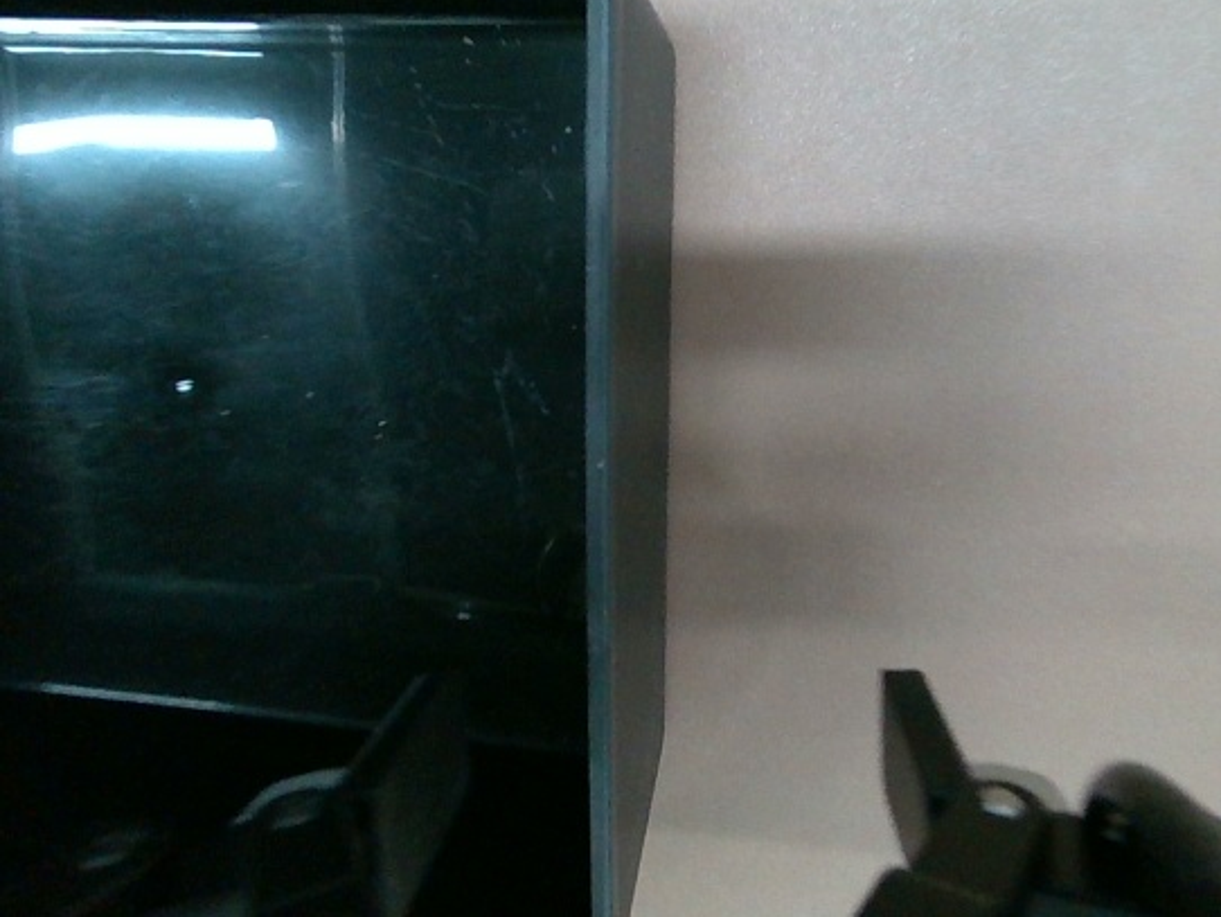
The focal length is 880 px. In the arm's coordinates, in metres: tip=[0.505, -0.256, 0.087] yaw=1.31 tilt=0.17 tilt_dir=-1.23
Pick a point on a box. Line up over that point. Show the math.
Box: pixel (339, 88)
Going straight down, the gripper lands at: (732, 514)
Gap right in the image ≈ -0.114 m
Gap up in the image ≈ 0.123 m
Image right, in the arm's axes = (cos(yaw), sin(yaw)) = (cos(1.31), sin(1.31)) = (0.258, 0.966)
Image up, in the arm's axes = (-sin(yaw), cos(yaw)) = (-0.966, 0.258)
Move = gap right × image right + gap up × image up = -0.114 × (0.258, 0.966) + 0.123 × (-0.966, 0.258) = (-0.148, -0.078) m
Goal = tip + move = (0.505, -0.256) + (-0.148, -0.078) = (0.357, -0.334) m
Distance to move = √((-0.148)² + (-0.078)²) = 0.167 m
Lined up before moving (within 0.02 m)? 0.167 ≥ 0.02, so no
